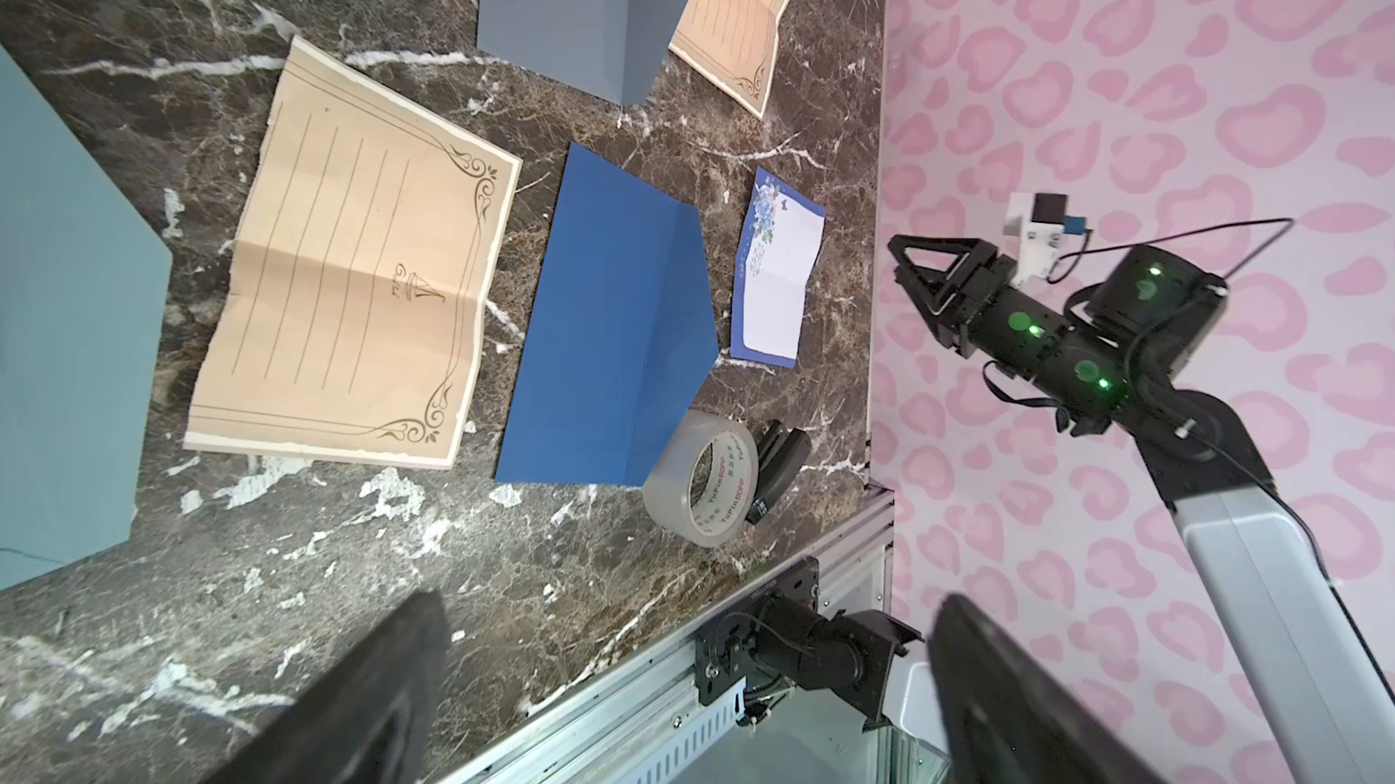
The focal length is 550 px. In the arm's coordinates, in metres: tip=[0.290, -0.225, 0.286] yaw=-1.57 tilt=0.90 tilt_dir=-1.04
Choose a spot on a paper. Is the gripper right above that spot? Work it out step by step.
Paper: pixel (341, 368)
Where the gripper would land: (304, 403)
Offset right in the picture ≈ 0.017 m
Offset up in the picture ≈ 0.014 m
Picture right, in the arm's axes = (cos(yaw), sin(yaw)) = (cos(-1.57), sin(-1.57)) = (0.001, -1.000)
Picture up, in the arm's axes = (-sin(yaw), cos(yaw)) = (1.000, 0.001)
Move = offset right * picture right + offset up * picture up = 0.017 * (0.001, -1.000) + 0.014 * (1.000, 0.001) = (0.014, -0.017) m
Goal = tip + move = (0.290, -0.225) + (0.014, -0.017) = (0.304, -0.242) m
Length of the move = sqrt(0.014^2 + (-0.017)^2) = 0.022 m
Lined up (within 0.02 m)? 0.022 >= 0.02, so no
